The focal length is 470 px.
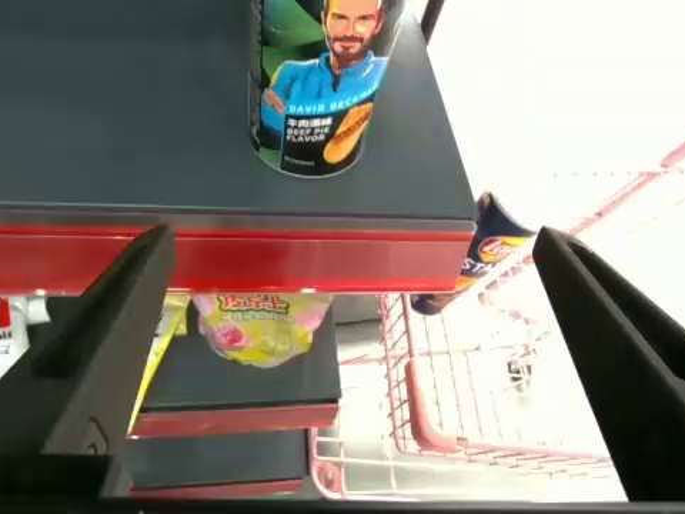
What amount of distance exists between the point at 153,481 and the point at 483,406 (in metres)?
0.73

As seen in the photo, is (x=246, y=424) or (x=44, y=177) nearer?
(x=44, y=177)

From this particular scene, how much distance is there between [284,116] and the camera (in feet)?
0.70

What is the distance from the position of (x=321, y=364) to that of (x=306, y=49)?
1.623ft

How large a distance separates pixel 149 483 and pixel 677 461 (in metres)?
0.97

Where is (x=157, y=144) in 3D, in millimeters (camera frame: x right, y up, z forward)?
(-96, 58, 242)

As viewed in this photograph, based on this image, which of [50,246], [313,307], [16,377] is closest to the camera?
[16,377]

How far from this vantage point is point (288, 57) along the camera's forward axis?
0.615 feet

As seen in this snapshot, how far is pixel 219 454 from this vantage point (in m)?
0.90

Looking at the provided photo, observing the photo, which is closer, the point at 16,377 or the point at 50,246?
the point at 16,377

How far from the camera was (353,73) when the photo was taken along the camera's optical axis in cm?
19.4

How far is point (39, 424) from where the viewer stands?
6.5 cm

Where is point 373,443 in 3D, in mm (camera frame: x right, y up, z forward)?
(68, -423, 1076)

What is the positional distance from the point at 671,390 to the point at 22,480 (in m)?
0.09

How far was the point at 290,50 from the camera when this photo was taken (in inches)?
7.27

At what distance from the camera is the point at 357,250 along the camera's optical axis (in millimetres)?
246

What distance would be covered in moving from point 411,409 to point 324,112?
28.7 centimetres

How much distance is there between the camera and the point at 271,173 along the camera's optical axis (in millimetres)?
244

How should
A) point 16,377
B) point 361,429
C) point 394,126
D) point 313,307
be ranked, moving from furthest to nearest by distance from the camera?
1. point 361,429
2. point 313,307
3. point 394,126
4. point 16,377

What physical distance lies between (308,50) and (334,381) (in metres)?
0.50

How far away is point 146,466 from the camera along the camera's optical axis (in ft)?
2.87

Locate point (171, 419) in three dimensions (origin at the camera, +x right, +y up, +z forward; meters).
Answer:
(-0.210, -0.200, 0.572)

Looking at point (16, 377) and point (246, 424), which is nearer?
point (16, 377)
